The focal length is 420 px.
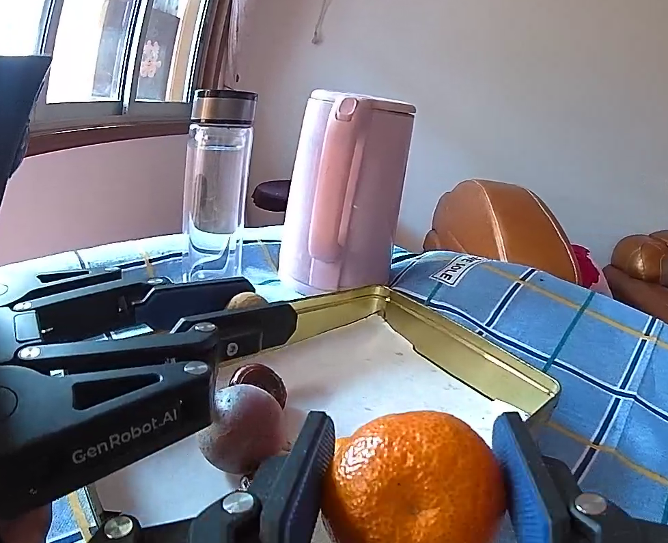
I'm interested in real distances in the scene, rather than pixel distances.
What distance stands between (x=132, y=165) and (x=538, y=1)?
236.3cm

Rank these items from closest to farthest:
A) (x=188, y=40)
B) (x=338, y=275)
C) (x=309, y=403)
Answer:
(x=309, y=403) < (x=338, y=275) < (x=188, y=40)

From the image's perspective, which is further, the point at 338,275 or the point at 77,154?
the point at 77,154

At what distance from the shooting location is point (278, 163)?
2577 millimetres

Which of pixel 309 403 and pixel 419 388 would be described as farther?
pixel 419 388

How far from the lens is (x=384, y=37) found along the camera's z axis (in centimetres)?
221.3

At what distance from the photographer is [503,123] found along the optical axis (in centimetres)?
224.2

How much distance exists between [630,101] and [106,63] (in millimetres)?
2854

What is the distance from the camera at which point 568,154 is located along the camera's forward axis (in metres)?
2.204

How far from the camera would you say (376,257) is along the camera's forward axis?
478mm

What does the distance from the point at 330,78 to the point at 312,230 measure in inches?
88.83

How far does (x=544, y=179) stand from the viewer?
2.283 m

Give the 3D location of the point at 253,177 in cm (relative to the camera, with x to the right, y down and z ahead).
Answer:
(-53.2, -60.2, 263.3)

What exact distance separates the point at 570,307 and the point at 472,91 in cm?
220.3

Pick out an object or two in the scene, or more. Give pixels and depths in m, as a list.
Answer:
- orange mandarin [414,500]: 0.082 m

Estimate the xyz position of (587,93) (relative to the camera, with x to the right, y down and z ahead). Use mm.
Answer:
(1474, -1143, 2059)

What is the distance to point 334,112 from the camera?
362 millimetres

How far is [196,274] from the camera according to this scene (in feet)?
1.356
